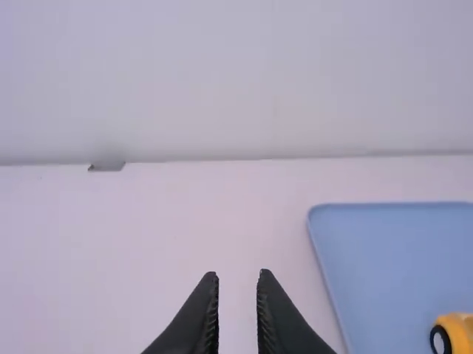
The black wheels at (439, 341) is the target. How far do I shift sideways and vertically to align (m)? Roughly is fine. Answer: right 0.18 m / down 0.17 m
Looking down the gripper's axis, how far ahead of the tips is the black wheels at (439, 341) (m)? Roughly is fine. Answer: 0.10 m
